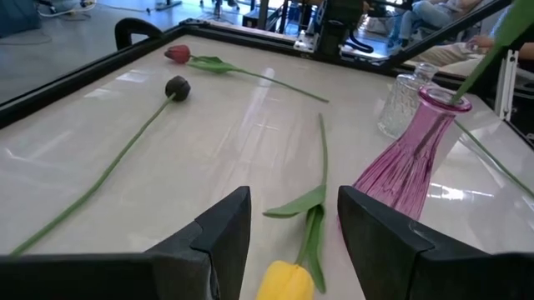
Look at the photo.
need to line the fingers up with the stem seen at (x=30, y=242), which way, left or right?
left
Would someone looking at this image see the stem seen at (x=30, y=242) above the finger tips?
No
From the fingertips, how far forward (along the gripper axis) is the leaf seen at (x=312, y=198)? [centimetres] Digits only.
13.4
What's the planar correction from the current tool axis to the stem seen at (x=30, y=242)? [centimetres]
left: 20.0 and down: 8.4
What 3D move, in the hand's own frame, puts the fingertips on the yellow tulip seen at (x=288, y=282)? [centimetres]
right: 0.3, down: 9.5 and forward: 5.0
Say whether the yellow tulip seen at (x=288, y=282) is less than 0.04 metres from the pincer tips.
No
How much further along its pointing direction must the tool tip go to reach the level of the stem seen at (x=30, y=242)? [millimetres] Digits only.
78
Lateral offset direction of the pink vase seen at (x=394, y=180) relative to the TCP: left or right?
right
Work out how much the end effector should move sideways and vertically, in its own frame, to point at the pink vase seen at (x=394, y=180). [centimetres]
right: 9.1 and down: 4.1
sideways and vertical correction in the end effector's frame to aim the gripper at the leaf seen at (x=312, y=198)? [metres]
right: 0.031 and down: 0.075
